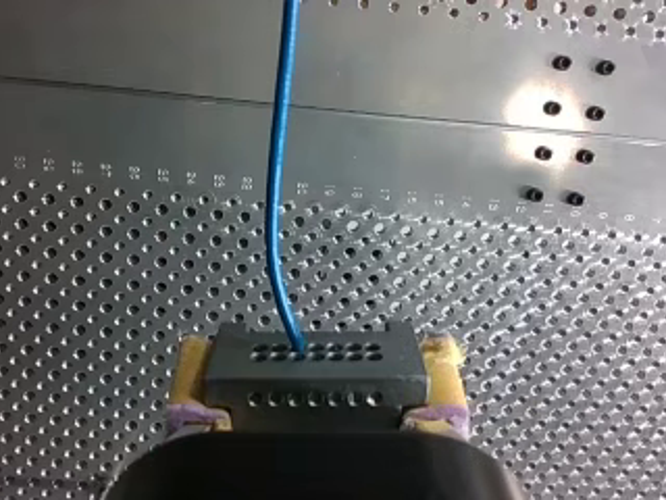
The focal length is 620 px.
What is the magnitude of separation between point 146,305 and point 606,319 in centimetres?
36.2

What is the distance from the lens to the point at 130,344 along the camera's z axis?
489 millimetres

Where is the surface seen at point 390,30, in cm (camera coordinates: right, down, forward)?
(3.9, -15.0, 43.6)

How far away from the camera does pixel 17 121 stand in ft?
1.444

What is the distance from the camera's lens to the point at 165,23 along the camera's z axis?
0.428 meters

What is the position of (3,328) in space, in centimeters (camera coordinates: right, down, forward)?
(-25.7, 6.1, 48.1)

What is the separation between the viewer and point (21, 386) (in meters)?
0.494

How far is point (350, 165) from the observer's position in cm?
46.1

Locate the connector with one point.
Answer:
(315, 373)

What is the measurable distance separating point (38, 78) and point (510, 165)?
0.341m

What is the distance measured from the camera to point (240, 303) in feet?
1.589

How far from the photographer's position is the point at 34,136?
1.455 ft

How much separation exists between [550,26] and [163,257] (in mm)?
321

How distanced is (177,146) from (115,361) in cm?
17.9

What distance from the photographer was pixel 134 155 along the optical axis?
0.450m
